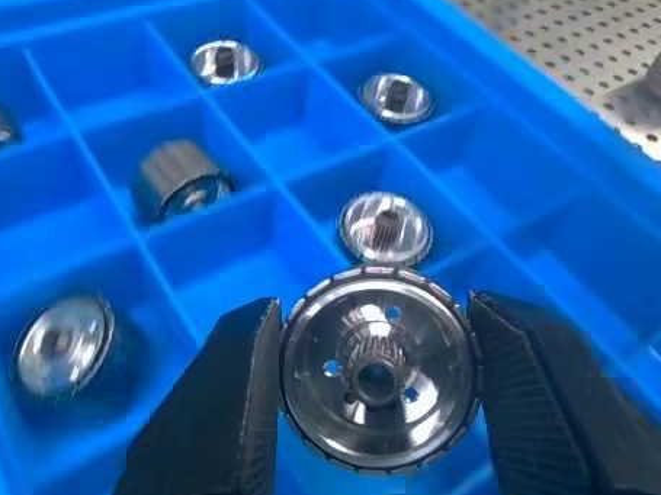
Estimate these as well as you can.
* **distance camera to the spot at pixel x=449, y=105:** 25.9 cm
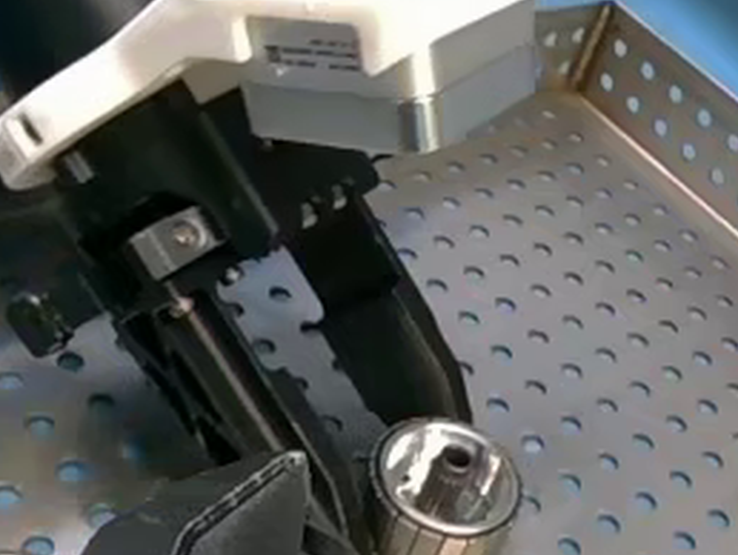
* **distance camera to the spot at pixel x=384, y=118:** 17.8 cm
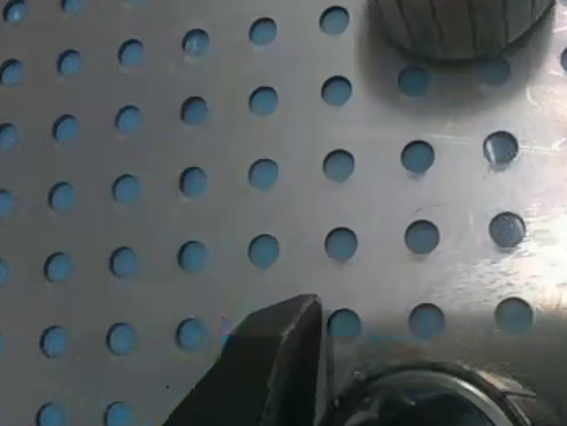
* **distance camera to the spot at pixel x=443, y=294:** 10.8 cm
